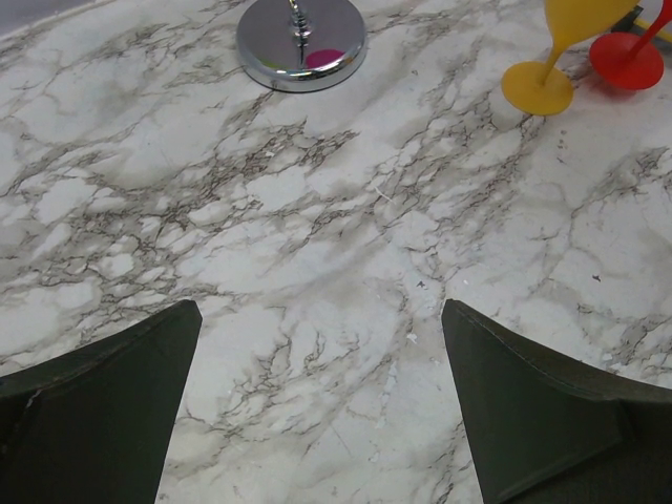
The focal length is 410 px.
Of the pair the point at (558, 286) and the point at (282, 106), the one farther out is the point at (282, 106).
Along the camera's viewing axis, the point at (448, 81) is 0.444 metres out.
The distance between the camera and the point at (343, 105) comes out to 0.432 metres.
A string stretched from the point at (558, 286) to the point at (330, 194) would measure 0.218 metres.
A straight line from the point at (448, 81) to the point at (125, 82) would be 0.355 metres long.
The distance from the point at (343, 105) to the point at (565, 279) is 0.273 metres.
